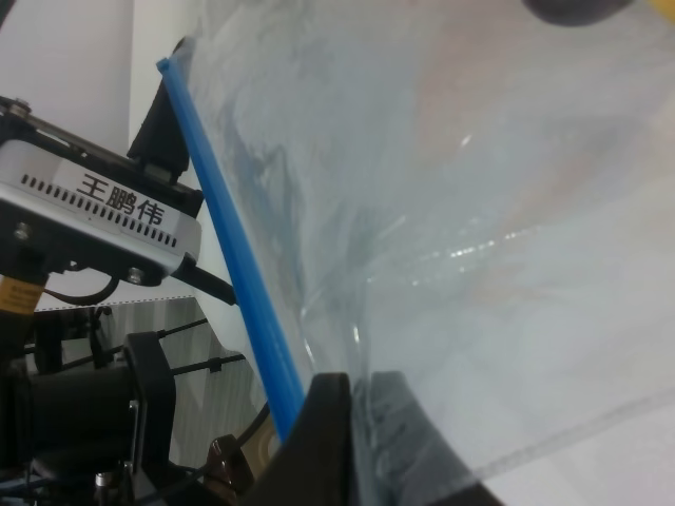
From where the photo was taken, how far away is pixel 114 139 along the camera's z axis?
945 millimetres

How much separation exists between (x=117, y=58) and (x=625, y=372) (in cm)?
81.7

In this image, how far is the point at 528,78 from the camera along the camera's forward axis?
275 millimetres

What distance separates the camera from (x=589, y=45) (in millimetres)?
250

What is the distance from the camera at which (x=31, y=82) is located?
2.794ft

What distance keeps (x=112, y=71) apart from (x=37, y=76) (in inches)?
3.72

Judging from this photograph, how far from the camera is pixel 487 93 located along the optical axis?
29.3cm

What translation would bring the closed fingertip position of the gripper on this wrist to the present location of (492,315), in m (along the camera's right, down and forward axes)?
(0.064, -0.005, 0.159)

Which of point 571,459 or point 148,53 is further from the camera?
point 148,53

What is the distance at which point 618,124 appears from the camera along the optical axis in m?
0.245

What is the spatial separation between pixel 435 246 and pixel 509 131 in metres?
0.063

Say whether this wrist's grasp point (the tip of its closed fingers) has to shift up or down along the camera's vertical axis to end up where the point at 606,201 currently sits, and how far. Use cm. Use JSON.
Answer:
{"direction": "up", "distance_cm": 5.2}

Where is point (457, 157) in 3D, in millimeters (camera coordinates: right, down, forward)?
(58, -48, 306)

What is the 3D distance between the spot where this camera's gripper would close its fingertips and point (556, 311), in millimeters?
162

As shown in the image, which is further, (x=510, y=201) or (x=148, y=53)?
(x=148, y=53)

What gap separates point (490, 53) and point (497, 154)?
0.047 metres

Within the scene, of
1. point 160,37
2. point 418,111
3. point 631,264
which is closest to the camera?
point 631,264

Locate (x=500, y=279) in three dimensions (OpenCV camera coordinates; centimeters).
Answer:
(7.3, 1.0, 28.0)

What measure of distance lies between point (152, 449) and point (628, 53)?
0.514 meters

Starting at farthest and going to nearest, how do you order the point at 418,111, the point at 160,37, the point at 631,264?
the point at 160,37
the point at 418,111
the point at 631,264

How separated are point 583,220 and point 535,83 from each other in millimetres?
63

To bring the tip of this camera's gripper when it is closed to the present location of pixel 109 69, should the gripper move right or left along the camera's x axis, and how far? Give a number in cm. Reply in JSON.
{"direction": "left", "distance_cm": 31.3}

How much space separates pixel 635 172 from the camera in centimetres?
24.0

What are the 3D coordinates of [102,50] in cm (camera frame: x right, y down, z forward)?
(-31.0, -27.7, 85.5)

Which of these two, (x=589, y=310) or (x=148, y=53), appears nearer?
(x=589, y=310)

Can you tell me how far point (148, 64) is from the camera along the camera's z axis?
0.789 meters

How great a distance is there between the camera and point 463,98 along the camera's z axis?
1.002ft
